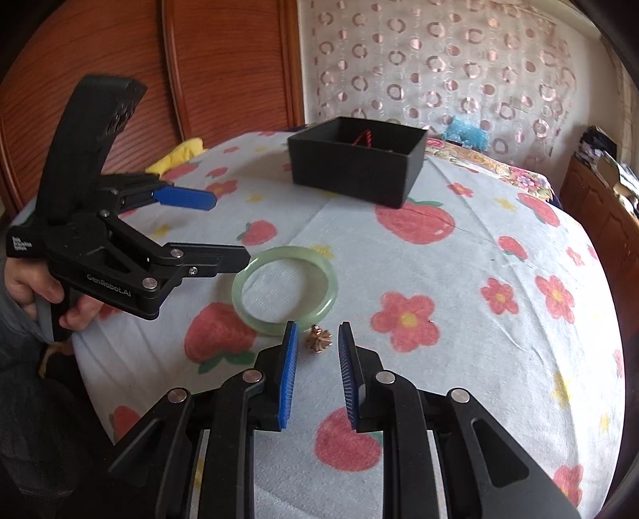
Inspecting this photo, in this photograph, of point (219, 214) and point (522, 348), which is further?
point (219, 214)

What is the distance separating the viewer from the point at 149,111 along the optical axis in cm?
60.0

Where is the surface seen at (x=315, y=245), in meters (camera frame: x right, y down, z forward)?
(-0.003, -0.019, 0.195)

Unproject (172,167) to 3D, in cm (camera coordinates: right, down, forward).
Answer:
(-41.7, -29.1, 56.9)

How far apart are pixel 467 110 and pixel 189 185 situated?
2095 mm

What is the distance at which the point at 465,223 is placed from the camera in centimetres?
20.9

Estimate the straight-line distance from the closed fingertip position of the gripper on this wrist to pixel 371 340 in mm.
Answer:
31

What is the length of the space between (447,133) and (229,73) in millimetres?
1681

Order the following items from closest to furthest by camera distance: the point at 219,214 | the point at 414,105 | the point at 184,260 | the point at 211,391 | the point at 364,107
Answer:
the point at 211,391 < the point at 184,260 < the point at 219,214 < the point at 414,105 < the point at 364,107

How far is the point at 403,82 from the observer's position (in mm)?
1488

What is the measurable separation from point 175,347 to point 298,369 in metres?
0.083

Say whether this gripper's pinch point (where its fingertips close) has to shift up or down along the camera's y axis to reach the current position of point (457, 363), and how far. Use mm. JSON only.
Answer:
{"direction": "down", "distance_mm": 18}

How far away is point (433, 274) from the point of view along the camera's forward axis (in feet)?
0.549

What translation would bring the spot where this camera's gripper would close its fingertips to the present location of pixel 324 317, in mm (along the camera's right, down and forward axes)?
(2, -7, 20)

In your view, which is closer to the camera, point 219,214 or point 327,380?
point 327,380

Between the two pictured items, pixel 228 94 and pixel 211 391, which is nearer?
pixel 211 391

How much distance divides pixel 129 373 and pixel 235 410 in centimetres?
12.2

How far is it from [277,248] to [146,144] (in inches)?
35.08

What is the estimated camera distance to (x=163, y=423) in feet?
0.168

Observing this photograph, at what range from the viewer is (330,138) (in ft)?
0.975

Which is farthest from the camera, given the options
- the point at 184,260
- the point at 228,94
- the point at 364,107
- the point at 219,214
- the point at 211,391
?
the point at 364,107

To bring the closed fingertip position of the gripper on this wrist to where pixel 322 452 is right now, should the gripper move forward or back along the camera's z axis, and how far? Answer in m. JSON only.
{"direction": "back", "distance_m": 0.035}

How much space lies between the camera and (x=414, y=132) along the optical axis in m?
0.261

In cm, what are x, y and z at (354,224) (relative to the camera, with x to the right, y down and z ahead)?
(3.1, -3.9, 21.2)

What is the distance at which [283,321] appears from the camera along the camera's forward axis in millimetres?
149

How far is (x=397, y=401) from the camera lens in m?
0.066

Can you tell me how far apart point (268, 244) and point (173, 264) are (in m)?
0.101
